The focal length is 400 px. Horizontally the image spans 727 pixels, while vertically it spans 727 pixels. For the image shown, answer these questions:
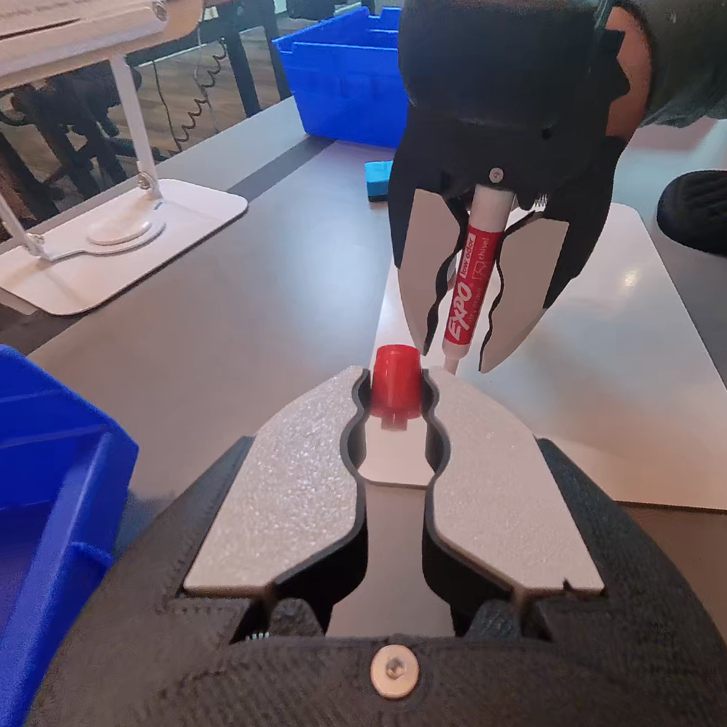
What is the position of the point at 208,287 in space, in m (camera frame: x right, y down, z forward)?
(-0.134, -0.065, 0.377)

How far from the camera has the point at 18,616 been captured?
0.496 ft

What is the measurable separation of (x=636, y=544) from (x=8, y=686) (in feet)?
0.643

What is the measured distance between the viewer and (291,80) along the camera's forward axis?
0.567m

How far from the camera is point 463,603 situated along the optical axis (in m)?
0.067

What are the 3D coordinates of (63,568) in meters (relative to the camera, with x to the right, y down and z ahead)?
(-0.117, 0.082, 0.163)

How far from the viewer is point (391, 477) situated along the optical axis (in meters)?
0.222

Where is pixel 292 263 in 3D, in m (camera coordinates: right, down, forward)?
(-0.061, -0.090, 0.388)

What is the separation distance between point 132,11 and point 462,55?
0.380 m

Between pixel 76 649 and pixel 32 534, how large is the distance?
228 mm

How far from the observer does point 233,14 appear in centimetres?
185.4

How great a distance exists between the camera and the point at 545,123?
97 millimetres

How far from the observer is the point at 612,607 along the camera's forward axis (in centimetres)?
5.4

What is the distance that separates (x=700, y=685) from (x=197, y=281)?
408 mm

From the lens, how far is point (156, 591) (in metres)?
0.062

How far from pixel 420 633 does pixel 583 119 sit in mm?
223

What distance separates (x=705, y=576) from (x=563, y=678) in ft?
0.634

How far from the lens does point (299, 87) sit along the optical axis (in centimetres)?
56.7
